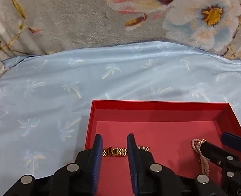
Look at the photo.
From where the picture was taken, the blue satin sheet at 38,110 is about 0.265 m away.
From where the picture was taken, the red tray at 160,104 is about 0.239 m away.
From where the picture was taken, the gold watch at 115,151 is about 0.218 m away.
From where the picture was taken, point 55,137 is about 0.232 m away.
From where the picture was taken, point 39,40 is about 0.358 m away.
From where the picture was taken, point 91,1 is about 0.293 m away.
